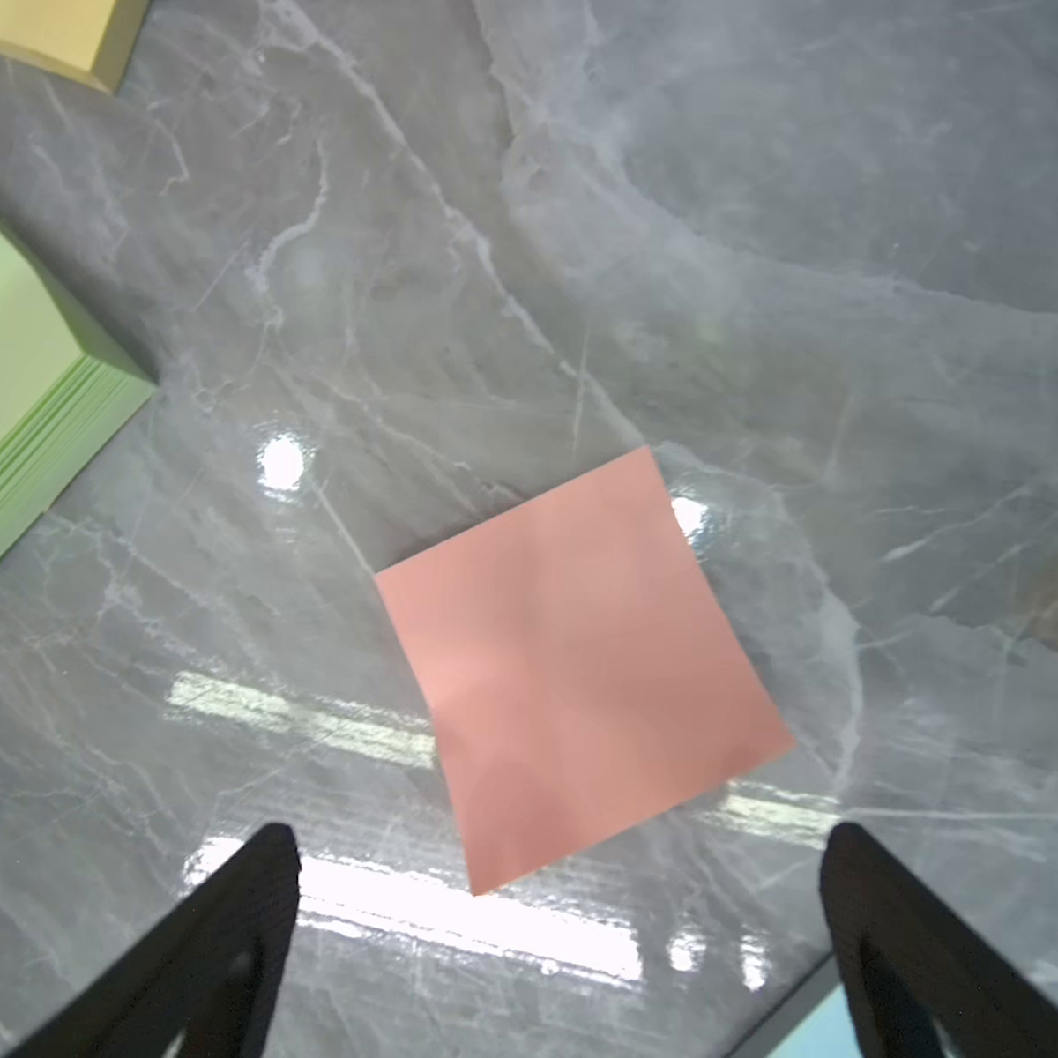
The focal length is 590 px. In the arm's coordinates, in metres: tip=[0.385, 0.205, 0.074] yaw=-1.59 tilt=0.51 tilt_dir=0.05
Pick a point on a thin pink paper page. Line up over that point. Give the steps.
Thin pink paper page: pixel (599, 703)
Going straight down, the gripper lands at: (573, 741)
Gap right in the image ~ 0.007 m
Gap up in the image ~ 0.009 m
Image right, in the arm's axes = (cos(yaw), sin(yaw)) = (cos(-1.59), sin(-1.59)) = (-0.019, -1.000)
Image up, in the arm's axes = (-sin(yaw), cos(yaw)) = (1.000, -0.019)
Move = gap right * image right + gap up * image up = 0.007 * (-0.019, -1.000) + 0.009 * (1.000, -0.019) = (0.009, -0.007) m
New position = tip + move = (0.385, 0.205) + (0.009, -0.007) = (0.394, 0.198) m
Length of the move = sqrt(0.009**2 + (-0.007)**2) = 0.011 m
Lined up already (within 0.02 m)? 0.011 < 0.02, so yes
